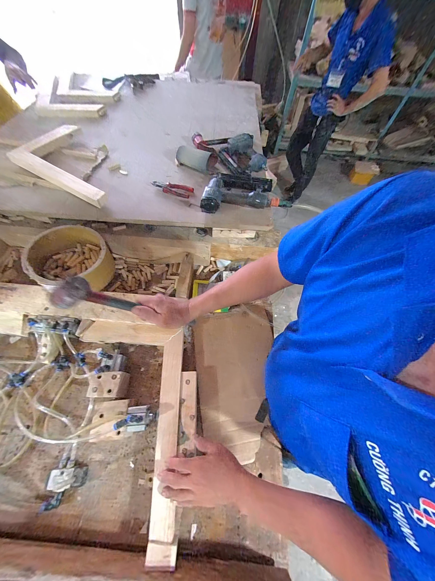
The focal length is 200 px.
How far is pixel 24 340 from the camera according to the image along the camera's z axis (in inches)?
24.77

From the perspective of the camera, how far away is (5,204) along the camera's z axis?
677mm

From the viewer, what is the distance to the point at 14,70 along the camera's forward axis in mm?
956

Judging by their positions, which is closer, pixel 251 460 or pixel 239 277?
pixel 239 277

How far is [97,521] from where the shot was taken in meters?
0.440

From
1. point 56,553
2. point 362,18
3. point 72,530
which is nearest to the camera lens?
point 56,553

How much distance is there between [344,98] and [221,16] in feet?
4.193

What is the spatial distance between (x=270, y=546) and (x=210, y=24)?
122.77 inches

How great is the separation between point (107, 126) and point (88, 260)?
875 millimetres

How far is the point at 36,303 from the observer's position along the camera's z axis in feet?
2.094

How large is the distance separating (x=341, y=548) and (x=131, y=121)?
1.667 meters

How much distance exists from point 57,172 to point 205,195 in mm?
558

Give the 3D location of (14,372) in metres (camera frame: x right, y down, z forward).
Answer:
(-0.593, 0.241, 0.574)

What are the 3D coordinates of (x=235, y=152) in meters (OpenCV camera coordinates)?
(0.076, -0.590, 0.840)

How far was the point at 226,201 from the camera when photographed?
2.342 feet

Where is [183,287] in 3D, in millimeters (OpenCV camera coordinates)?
(-116, -10, 669)

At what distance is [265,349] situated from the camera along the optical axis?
64.7 cm

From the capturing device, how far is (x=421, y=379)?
164mm

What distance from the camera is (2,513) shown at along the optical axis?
0.431 m

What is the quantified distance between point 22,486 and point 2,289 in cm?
56.5

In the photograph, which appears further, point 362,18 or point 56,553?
point 362,18

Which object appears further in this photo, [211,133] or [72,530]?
[211,133]

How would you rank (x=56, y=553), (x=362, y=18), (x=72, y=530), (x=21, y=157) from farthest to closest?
(x=362, y=18), (x=21, y=157), (x=72, y=530), (x=56, y=553)
